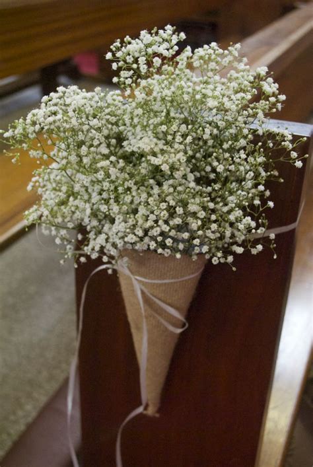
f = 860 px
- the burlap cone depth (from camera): 104.3 cm.
